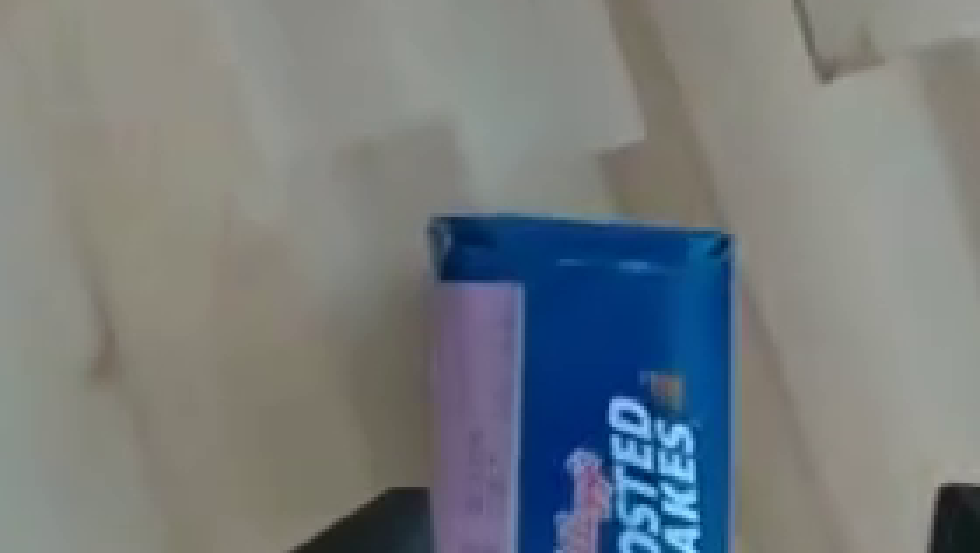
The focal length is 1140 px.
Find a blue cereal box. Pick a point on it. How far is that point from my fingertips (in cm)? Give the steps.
Where the fingertips would meet: pixel (715, 547), depth ≈ 10.9 cm
Blue cereal box: pixel (582, 365), depth ≈ 14.8 cm
Ahead = object depth - fingertip depth = 14.8 - 10.9 = 3.9 cm
Right of the fingertips ≈ -1.3 cm
Down from the fingertips ≈ -1.7 cm
Distance = √(ahead² + right² + down²) = √(3.9² + (-1.3)² + (-1.7)²) = 4.4 cm
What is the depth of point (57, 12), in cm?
25.8
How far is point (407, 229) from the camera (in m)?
0.267
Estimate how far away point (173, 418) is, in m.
0.263
